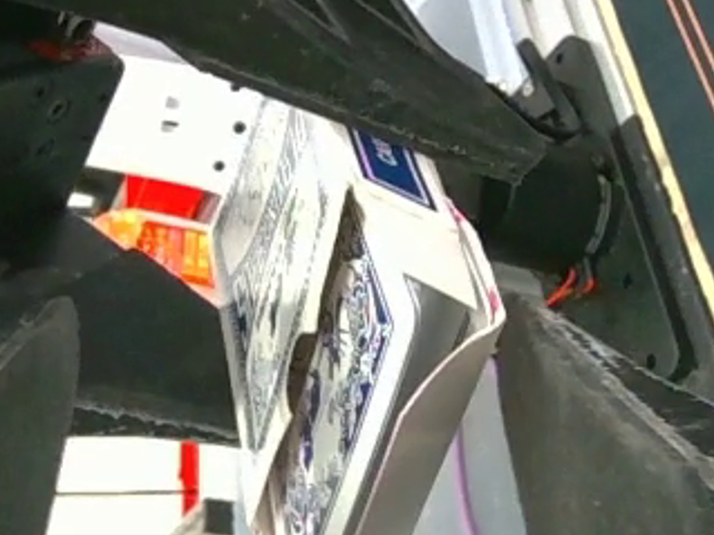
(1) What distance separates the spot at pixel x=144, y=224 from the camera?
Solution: 31 inches
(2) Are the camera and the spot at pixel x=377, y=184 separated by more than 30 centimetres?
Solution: nope
